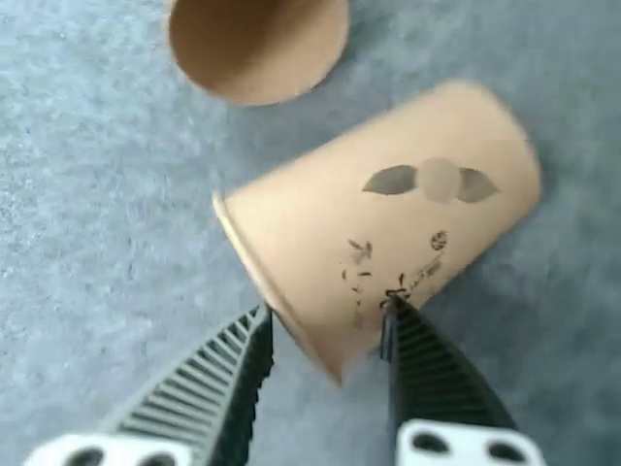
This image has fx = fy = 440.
Q: How much further away from here is point <498, 365> than the paper cup at <388, 234>, in millimetres?
A: About 28 mm.
Q: Point <398, 258> is less than 70 mm from camera, true?
A: No.
Q: Is point <268, 387> less than 200 mm out from the lens?
A: Yes.
Q: Find the depth of point <365, 390>. (Unit: millimetres)
A: About 165 mm.
Q: Check whether the distance from the camera to point <607, 436> is below 400 mm.
A: Yes.
Q: How far away from the viewer does point <128, 360> sit, in millimetres?
A: About 181 mm.
Q: Kindly provide the distance between point <542, 132> and the paper cup at <388, 234>. (Unit: millimetres)
A: About 80 mm.
Q: Are the camera and point <542, 132> separated by more than 70 mm?
A: Yes.
